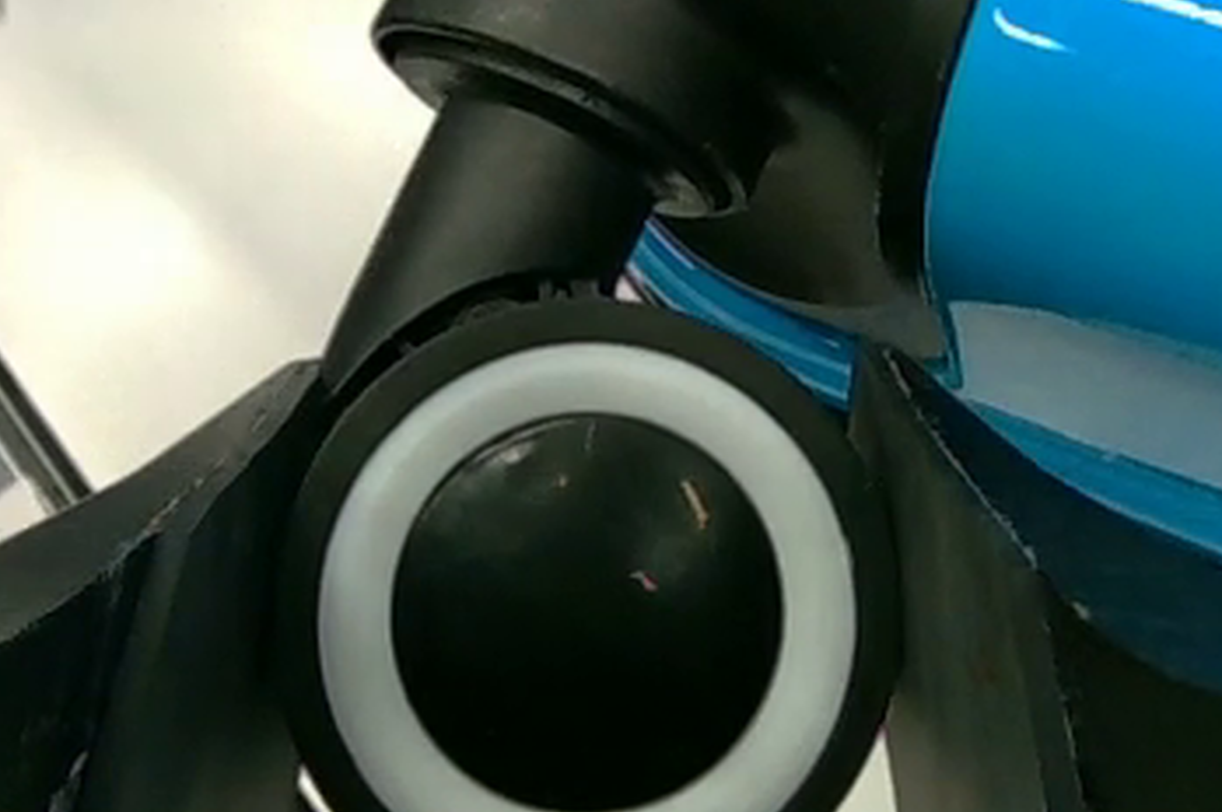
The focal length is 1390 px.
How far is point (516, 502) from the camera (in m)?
0.114
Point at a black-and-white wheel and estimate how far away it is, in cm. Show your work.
Position in the image: (575, 631)
Edge pixels: (281, 621), (898, 621)
Apparent size = 898 - 281 = 617 px
Actual size: about 5.1 cm
Distance from the camera = focal length * actual size / apparent size = 1390 * 5.1 / 617 = 11.5 cm
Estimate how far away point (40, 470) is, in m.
0.387
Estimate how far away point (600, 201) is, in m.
0.139
